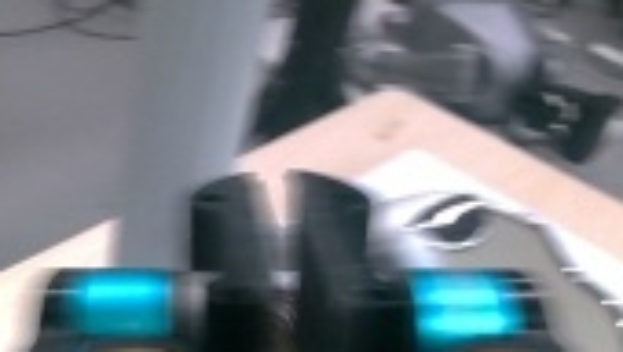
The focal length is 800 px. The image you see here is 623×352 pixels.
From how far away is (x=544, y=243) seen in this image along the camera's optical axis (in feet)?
1.11

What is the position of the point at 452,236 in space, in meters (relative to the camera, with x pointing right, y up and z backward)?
(0.053, -0.024, -0.319)

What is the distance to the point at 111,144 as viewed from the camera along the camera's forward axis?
1.65 meters

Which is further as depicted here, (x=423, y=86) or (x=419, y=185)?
(x=423, y=86)

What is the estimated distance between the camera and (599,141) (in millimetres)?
1996

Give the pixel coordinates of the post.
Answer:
[214, 1]

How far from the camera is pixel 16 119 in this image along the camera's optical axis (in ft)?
5.37

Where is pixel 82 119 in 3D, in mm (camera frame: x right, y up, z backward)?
(-503, 125, -1704)

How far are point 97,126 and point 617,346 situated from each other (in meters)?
1.51

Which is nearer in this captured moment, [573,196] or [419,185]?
[419,185]

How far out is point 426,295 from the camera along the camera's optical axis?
8.9 cm

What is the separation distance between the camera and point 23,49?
1.89 metres

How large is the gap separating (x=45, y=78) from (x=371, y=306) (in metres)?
1.85

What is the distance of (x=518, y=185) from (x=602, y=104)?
4.794 ft

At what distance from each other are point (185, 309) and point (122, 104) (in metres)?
1.78

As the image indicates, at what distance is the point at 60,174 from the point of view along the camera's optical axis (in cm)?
152.8

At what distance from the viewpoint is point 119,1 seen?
2237mm
